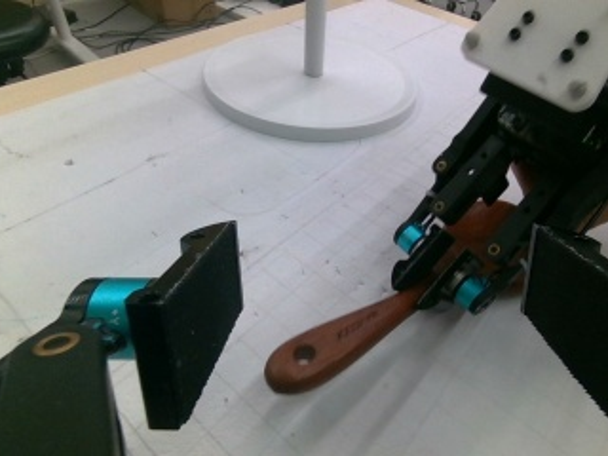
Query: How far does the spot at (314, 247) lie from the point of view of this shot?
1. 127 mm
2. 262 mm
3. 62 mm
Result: 2. 262 mm
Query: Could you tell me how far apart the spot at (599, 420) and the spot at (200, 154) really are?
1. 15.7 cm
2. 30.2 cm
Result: 2. 30.2 cm
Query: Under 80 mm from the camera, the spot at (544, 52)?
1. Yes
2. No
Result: 2. No
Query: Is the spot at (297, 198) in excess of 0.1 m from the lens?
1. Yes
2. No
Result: 1. Yes
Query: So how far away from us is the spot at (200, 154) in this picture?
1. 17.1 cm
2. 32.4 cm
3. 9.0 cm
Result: 2. 32.4 cm
